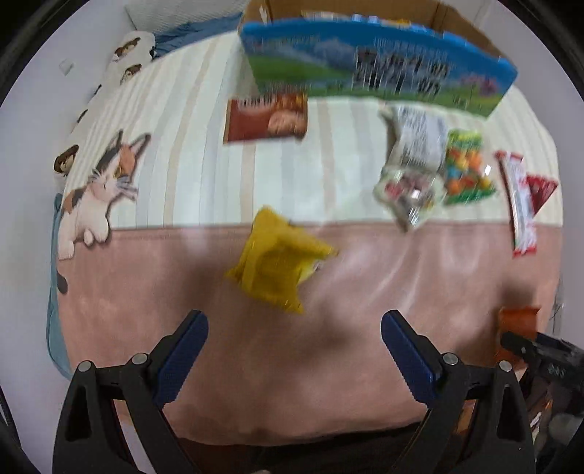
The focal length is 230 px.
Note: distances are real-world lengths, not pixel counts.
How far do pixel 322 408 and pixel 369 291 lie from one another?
133 mm

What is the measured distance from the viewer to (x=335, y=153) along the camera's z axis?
20.4 cm

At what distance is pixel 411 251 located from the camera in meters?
0.190

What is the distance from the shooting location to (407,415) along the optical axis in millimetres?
179

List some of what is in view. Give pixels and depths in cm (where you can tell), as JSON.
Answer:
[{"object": "yellow snack pack", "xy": [277, 262], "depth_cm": 19.2}, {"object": "blue-sided cardboard box", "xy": [372, 69], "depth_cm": 17.0}, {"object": "red-and-white packet", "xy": [522, 204]}, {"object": "brown packet", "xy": [266, 116], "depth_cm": 21.2}, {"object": "green candy bag", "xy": [465, 167], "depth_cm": 18.7}, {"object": "clear-wrapped packet", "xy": [412, 160]}]

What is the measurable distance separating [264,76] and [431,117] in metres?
0.200

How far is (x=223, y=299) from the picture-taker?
0.199 metres

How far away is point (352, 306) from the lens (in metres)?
0.190

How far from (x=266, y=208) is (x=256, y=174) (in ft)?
0.119

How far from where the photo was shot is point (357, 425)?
0.601 feet

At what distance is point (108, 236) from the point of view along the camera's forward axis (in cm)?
21.2

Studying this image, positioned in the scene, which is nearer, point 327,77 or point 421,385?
point 421,385

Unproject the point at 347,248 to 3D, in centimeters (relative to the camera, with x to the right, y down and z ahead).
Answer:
(5.0, 0.3, 19.5)

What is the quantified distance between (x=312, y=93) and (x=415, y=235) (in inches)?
7.40

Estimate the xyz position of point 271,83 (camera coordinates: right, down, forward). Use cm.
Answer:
(-2.1, -17.3, 19.7)

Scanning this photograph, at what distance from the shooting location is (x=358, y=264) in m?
0.193

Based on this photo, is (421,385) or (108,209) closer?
(421,385)
